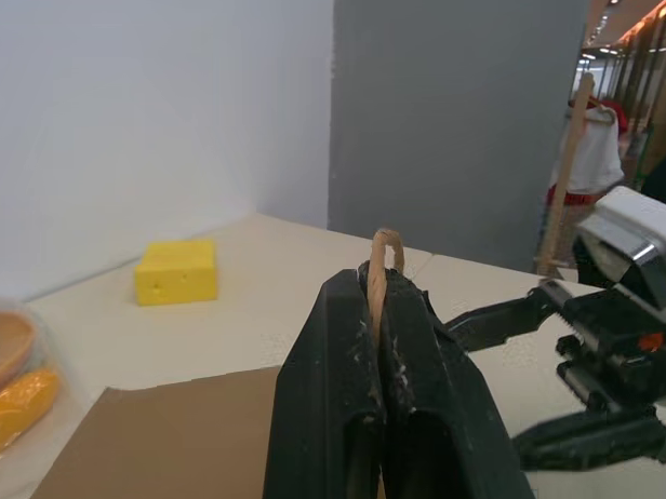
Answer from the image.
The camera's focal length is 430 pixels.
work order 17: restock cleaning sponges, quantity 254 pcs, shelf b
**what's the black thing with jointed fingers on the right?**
it looks like a robotic hand.

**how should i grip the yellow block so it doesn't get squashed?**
gently, by its sides

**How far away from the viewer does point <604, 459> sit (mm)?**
169

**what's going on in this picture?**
a black gripper holds a thin tan loop over a pale table with a yellow block, a brown sheet and a plastic bag of items, while a black robotic hand reaches in from the right.

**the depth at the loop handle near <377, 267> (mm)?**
82

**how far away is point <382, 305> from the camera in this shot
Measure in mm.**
74

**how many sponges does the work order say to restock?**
254 pcs

